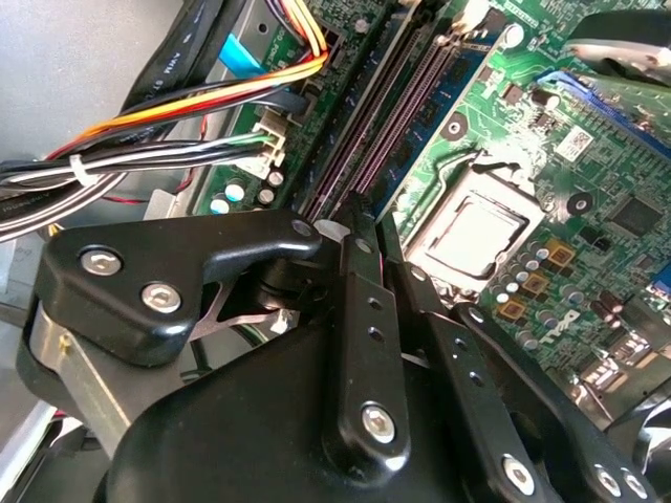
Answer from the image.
### Pixel 481,60 and pixel 406,128: which of them is farther from the lens?
Pixel 406,128.

### Camera-wise, pixel 142,326 or pixel 420,383, which is closer?
Pixel 142,326.

### What depth does the camera see pixel 552,103 at?
15.8 centimeters.

